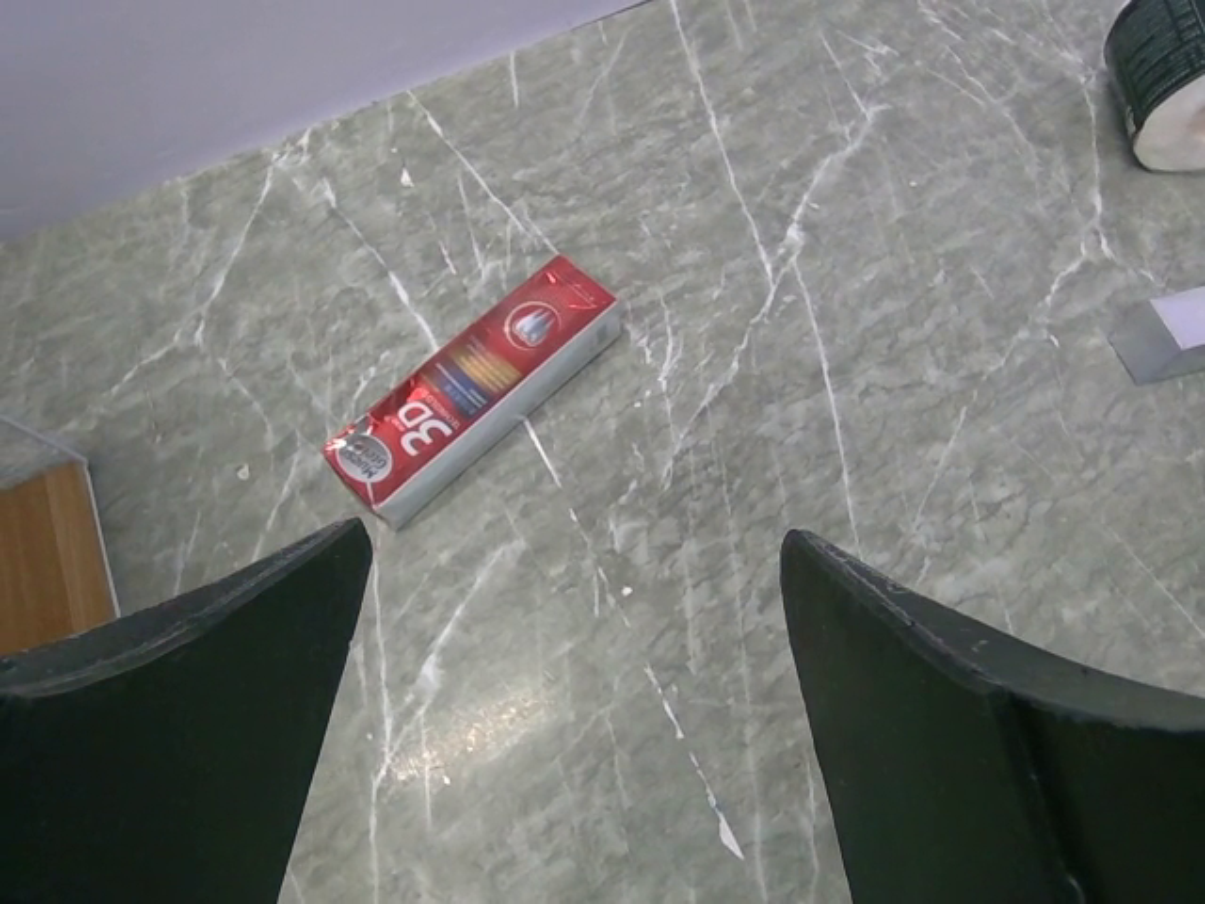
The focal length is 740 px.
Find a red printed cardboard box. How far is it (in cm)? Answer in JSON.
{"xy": [475, 390], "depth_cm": 44.6}
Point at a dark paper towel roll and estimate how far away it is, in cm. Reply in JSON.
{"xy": [1156, 38], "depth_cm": 49.4}
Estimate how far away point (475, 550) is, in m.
0.445
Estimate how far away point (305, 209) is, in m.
0.555
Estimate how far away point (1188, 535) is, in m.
0.431
